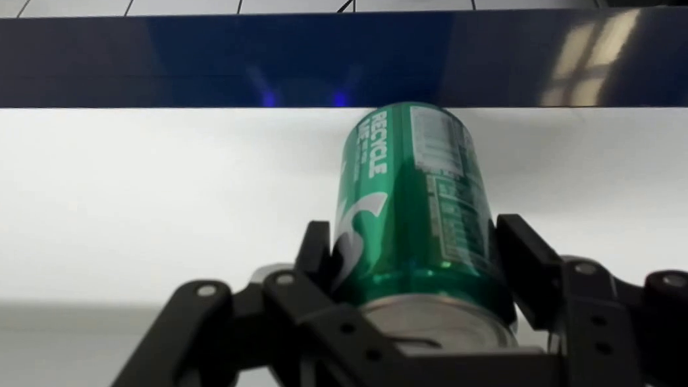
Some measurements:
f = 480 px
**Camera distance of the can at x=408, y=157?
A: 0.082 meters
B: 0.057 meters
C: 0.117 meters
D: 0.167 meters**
D

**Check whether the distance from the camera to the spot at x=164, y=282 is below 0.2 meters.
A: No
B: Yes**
A

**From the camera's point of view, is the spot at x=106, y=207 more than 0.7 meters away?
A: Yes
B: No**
B

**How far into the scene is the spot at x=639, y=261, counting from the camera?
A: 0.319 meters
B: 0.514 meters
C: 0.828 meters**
A

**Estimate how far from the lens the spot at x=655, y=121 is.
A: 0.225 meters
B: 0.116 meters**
A

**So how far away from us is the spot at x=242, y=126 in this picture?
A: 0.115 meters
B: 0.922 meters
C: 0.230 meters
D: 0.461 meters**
C

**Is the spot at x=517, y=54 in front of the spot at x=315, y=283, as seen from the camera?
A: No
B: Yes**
A

